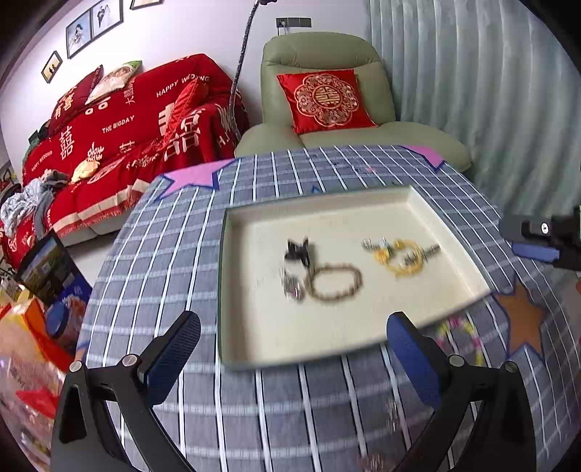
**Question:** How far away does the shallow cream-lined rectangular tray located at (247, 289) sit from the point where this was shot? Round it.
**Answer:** 8 in.

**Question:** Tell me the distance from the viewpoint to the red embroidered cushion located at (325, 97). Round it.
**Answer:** 34 in.

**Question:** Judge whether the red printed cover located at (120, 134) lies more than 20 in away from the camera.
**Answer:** Yes.

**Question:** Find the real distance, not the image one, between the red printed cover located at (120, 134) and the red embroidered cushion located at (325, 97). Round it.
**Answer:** 54 in.

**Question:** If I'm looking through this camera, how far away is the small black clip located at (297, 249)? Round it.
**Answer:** 9 in.

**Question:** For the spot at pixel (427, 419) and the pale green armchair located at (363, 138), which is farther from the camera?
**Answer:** The pale green armchair located at (363, 138).

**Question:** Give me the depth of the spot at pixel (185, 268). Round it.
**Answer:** 10 in.

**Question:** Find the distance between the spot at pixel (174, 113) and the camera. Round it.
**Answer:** 32 in.

